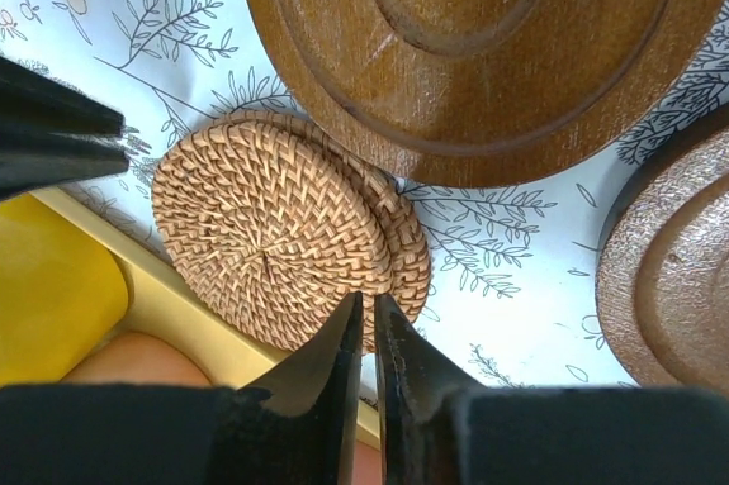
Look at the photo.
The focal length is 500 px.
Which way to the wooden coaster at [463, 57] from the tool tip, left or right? right
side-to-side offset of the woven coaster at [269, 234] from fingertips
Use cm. left 3.5
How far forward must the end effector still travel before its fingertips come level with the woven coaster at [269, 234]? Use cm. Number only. 3.0
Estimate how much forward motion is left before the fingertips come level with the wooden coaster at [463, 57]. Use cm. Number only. 2.9
